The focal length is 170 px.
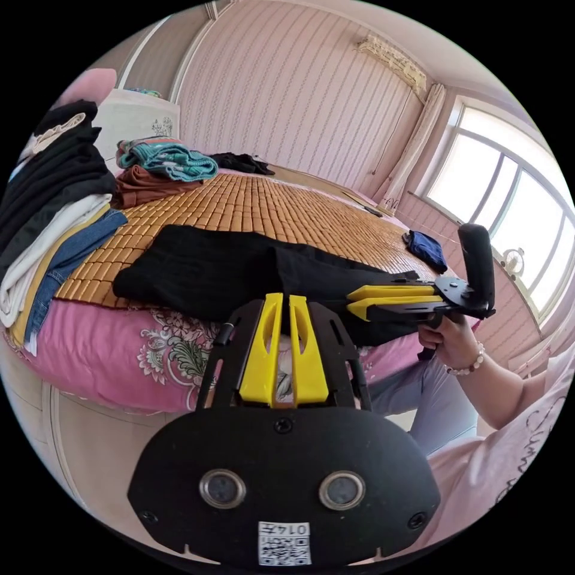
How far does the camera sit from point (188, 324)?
0.651ft

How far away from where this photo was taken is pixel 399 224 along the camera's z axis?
1.417m

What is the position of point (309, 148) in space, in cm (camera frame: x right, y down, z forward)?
(26.3, -188.1, 171.4)

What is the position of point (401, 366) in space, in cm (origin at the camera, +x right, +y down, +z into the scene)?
(24.6, 16.1, 30.4)

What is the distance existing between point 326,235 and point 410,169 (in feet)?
8.620

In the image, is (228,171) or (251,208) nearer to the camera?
(251,208)

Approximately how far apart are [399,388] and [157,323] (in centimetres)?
81.2

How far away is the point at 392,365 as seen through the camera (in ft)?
0.952

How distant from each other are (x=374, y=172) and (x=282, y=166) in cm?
143.7

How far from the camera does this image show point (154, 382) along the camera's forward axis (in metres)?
0.149

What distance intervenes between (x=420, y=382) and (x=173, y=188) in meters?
1.115

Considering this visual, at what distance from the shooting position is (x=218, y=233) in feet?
0.979

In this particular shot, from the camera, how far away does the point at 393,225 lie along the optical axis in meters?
1.206

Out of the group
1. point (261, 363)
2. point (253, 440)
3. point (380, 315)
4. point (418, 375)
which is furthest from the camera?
point (418, 375)

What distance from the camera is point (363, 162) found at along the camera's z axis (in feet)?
6.261

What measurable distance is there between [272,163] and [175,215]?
2.057 metres

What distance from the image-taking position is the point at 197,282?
21.9 centimetres

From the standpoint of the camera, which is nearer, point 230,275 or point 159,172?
point 230,275

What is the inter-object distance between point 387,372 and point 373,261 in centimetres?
35.6

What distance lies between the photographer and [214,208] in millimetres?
447

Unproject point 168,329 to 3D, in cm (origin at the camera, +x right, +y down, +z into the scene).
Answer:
(-15.8, 4.7, 18.4)

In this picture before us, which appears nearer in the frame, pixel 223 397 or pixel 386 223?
pixel 223 397

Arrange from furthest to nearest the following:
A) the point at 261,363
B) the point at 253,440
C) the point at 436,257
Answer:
the point at 436,257 → the point at 261,363 → the point at 253,440
